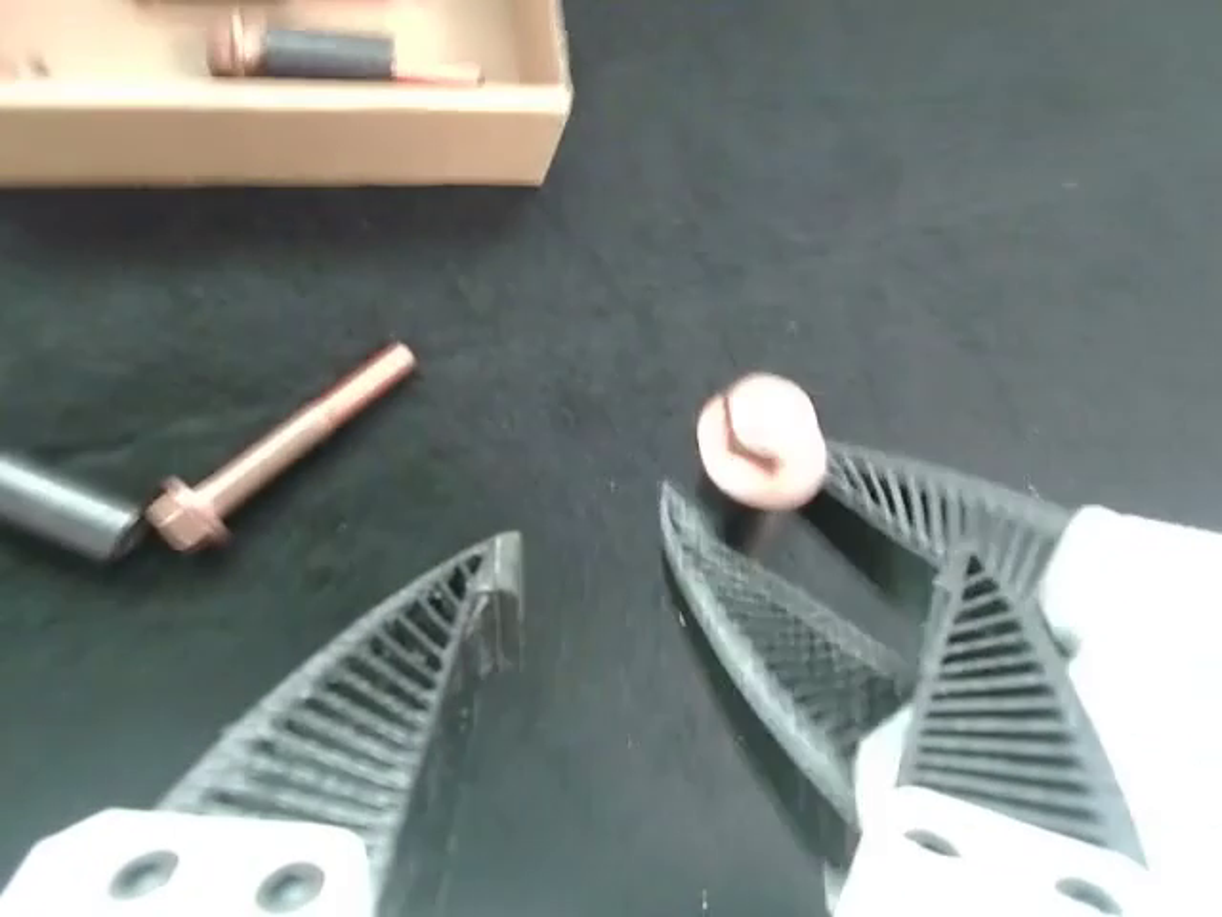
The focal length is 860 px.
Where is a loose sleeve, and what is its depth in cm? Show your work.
Position in the image: (67, 505)
Edge pixels: (51, 541), (76, 481)
Size in pixels = √((76 - 51)² + (541 - 481)²) = 65 px
Real size ≈ 1.4 cm
Distance = focal length · real size / size in pixels = 860 · 1.4 / 65 = 18.5 cm
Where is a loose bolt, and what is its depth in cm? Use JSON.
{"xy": [285, 449], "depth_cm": 20.2}
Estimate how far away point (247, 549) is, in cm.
20.4
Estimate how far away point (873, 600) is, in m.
0.232
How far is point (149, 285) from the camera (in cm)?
20.8
